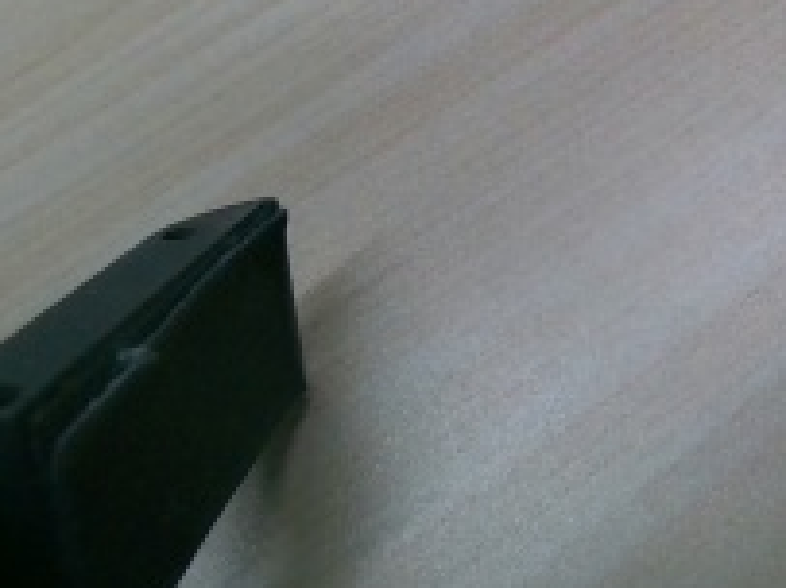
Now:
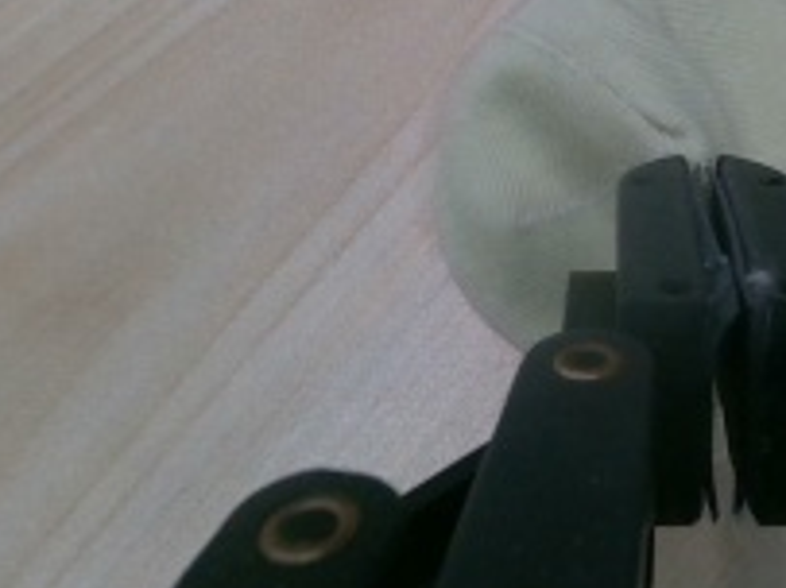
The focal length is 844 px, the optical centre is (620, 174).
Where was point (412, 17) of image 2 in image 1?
out of view
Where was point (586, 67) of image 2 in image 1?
out of view
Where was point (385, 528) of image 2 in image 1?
on the gripper
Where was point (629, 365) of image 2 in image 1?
on the gripper
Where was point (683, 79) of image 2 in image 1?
out of view
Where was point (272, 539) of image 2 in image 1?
on the gripper
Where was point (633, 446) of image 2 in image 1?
on the gripper
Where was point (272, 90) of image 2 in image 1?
out of view
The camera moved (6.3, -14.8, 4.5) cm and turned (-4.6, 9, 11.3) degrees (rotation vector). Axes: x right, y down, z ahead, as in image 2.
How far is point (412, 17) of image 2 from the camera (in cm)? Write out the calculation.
Same point in image 1: out of view, so can't triangulate
Estimated depth: about 13.5 cm
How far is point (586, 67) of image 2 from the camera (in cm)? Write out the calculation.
Same point in image 1: out of view, so can't triangulate
Estimated depth: about 11.0 cm
